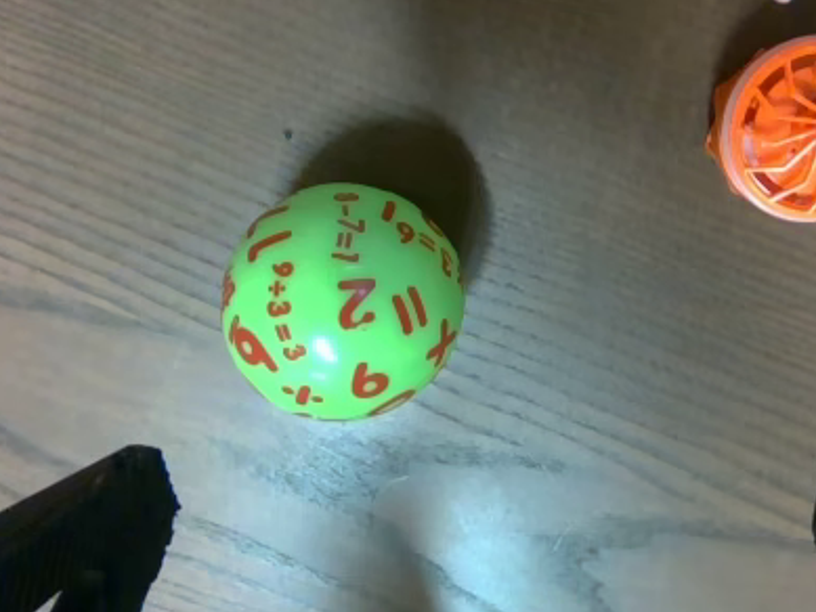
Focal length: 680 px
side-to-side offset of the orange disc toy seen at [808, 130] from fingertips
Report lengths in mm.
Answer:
The side offset from the fingertips to the orange disc toy seen at [808, 130] works out to 90 mm to the right.
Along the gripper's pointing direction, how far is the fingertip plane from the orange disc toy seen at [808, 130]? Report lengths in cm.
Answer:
To be level with the orange disc toy seen at [808, 130], the gripper must still advance 11.0 cm.
